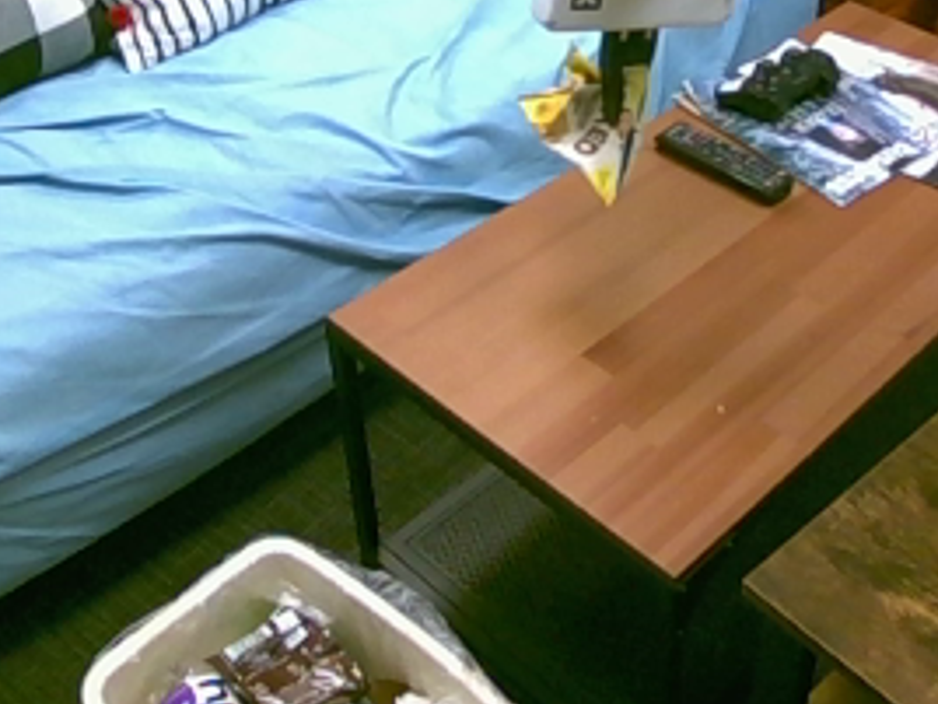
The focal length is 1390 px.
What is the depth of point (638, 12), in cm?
123.3
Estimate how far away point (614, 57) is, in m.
1.250
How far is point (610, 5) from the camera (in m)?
1.214
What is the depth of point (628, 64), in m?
1.261
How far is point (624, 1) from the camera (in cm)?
122.0
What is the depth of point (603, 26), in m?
1.220
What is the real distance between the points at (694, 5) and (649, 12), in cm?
4.9
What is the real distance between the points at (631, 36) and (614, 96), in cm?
5.9
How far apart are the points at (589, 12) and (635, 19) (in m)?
0.049
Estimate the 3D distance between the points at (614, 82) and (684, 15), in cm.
8.7
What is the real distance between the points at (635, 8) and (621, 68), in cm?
6.0
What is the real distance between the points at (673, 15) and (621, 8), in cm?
5.8
